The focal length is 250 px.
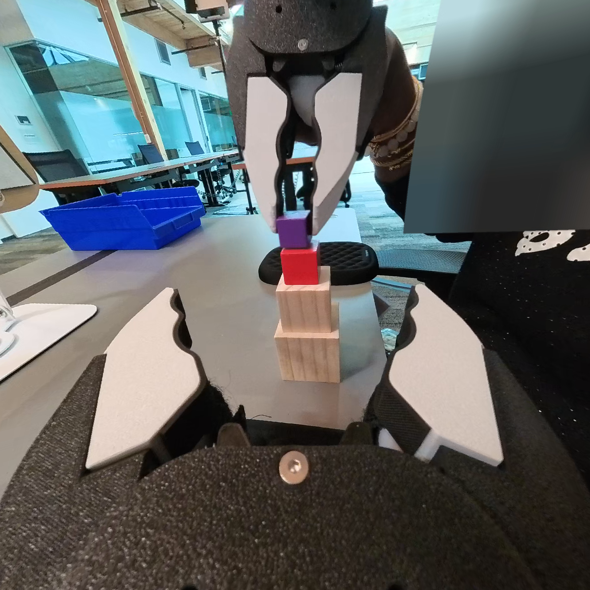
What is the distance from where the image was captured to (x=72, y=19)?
13.090 feet

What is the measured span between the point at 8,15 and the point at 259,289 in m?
6.316

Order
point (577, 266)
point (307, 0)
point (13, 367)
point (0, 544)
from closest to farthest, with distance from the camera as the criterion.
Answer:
1. point (0, 544)
2. point (307, 0)
3. point (577, 266)
4. point (13, 367)

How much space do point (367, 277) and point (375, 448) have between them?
0.311 m

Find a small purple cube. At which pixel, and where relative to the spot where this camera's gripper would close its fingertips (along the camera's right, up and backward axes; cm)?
(293,232), offset (-0.1, 3.3, -2.0)

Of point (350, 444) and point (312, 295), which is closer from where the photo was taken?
point (350, 444)

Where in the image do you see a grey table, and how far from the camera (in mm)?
[223,319], 308 mm

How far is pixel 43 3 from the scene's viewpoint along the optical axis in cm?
363.6

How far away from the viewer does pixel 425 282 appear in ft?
1.550

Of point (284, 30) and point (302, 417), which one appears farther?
point (302, 417)

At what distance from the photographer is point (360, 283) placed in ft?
1.135

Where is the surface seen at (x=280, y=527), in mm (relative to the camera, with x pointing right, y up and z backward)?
(-2, -40, -42)

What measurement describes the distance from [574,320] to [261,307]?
27.9 cm

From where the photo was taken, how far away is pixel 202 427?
0.240ft

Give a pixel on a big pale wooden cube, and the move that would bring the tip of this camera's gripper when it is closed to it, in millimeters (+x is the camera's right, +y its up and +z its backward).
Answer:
(307, 357), offset (10, -59, -56)

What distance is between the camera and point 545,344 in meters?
0.178

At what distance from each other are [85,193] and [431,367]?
113.28 inches

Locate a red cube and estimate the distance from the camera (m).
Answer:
[299, 266], 0.173 m

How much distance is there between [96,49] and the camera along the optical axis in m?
4.368

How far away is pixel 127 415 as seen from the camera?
0.064 meters

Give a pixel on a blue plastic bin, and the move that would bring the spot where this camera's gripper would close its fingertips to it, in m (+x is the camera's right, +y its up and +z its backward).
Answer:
[127, 220], offset (-0.357, 0.151, -0.385)

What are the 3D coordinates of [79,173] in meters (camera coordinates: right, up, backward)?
(-2.236, 1.260, -2.567)
